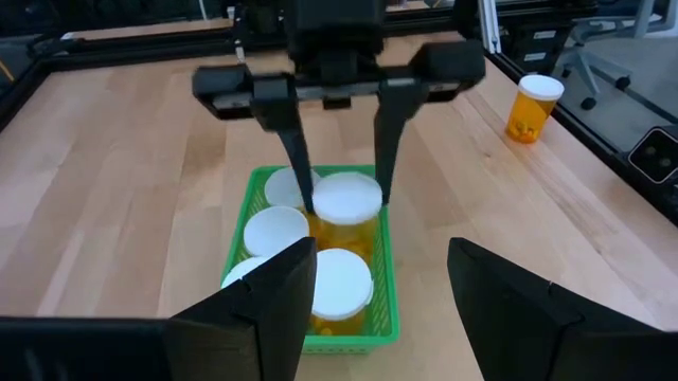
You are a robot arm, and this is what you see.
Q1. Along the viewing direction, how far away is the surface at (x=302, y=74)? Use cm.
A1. 23.2 centimeters.

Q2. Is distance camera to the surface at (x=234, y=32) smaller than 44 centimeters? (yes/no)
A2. No.

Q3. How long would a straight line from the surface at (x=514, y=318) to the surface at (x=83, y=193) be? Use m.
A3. 0.429 meters.

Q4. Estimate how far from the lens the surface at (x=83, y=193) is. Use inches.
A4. 14.3 inches.

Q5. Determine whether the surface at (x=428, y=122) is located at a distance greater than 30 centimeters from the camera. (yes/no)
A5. Yes.

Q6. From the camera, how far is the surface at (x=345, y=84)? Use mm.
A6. 234 millimeters.

